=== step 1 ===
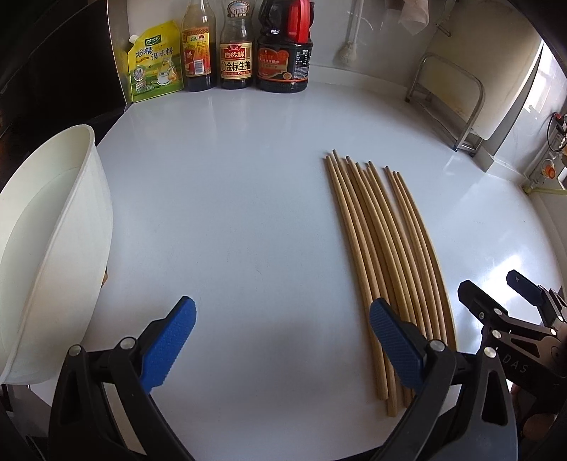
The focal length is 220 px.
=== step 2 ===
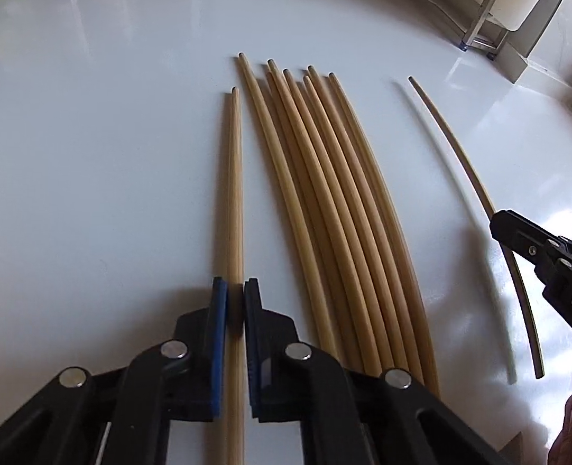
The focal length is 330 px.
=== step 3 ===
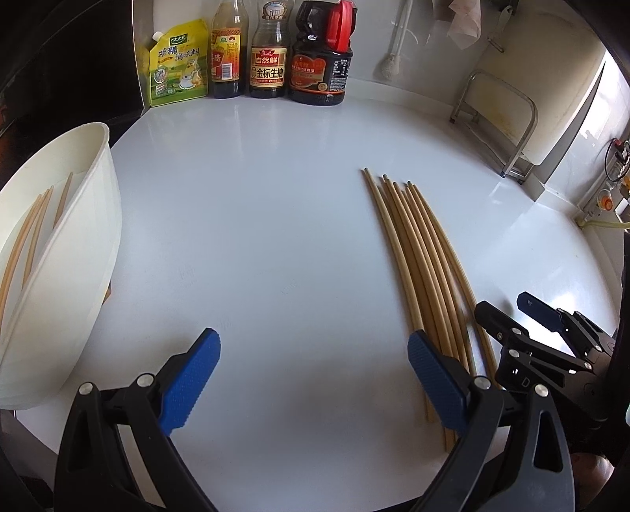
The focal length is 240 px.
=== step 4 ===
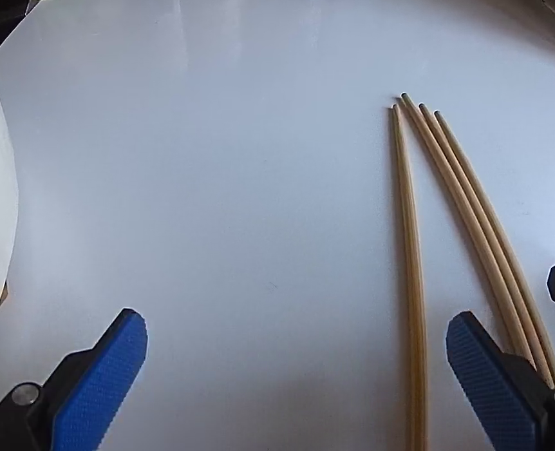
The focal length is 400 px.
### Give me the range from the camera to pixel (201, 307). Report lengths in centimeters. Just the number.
17

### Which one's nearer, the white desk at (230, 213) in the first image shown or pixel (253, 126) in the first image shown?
white desk at (230, 213) in the first image shown

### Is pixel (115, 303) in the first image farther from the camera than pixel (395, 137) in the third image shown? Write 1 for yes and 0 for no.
0

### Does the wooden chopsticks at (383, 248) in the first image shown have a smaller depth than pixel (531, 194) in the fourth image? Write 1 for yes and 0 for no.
1

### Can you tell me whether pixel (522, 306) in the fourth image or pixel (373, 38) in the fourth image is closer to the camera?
pixel (522, 306) in the fourth image

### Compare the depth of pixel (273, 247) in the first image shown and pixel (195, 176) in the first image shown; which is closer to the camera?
pixel (273, 247) in the first image shown

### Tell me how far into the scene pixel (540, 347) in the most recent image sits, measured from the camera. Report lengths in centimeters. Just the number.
15

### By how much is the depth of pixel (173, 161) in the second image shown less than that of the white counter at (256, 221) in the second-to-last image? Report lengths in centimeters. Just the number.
3

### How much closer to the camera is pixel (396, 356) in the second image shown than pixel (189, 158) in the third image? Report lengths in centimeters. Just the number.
9

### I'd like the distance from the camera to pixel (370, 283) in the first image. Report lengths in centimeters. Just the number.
15

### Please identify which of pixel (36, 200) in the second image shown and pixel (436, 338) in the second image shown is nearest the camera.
pixel (36, 200) in the second image shown

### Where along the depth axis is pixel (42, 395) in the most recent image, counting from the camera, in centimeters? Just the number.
7

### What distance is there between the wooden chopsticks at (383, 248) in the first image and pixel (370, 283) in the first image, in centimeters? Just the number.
3

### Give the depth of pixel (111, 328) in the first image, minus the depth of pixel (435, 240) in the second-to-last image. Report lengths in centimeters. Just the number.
-8

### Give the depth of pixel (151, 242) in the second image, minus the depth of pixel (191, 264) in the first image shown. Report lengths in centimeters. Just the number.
-2

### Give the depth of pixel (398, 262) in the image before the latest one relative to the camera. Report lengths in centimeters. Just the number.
18

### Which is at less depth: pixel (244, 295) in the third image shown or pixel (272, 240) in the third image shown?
pixel (244, 295) in the third image shown

